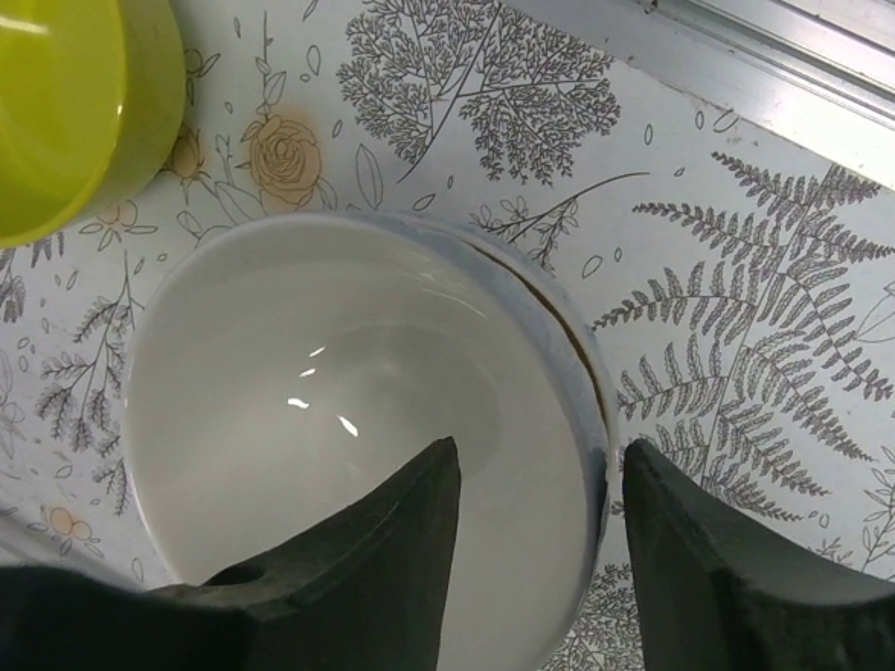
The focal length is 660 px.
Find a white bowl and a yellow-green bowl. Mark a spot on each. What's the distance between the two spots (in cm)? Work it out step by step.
White bowl: pixel (340, 342), depth ~ 17.4 cm
Yellow-green bowl: pixel (35, 90), depth ~ 22.2 cm
Gap in the image plane ~ 14.9 cm
Depth gap = 22.2 - 17.4 = 4.8 cm
Distance = sqrt(gap in the image plane**2 + depth gap**2) = sqrt(14.9**2 + 4.8**2) = 15.7 cm
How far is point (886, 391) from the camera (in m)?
0.208
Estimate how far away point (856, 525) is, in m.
0.221
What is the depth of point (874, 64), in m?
0.193
